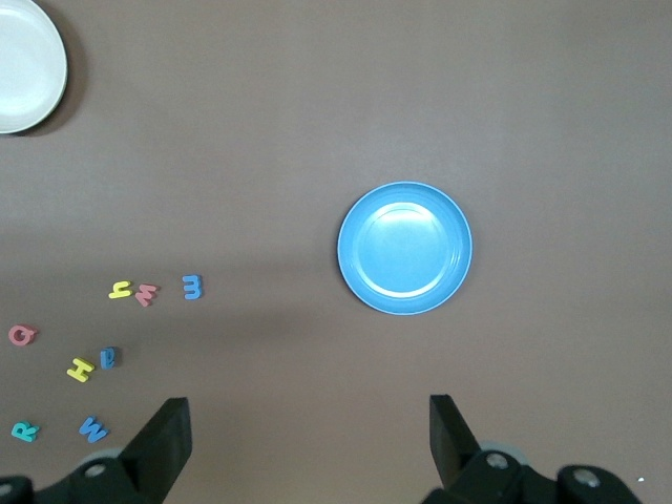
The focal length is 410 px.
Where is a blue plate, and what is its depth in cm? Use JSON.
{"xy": [404, 238], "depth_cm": 61.1}
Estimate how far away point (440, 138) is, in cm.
59.9
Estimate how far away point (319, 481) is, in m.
0.657
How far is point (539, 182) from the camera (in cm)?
60.5
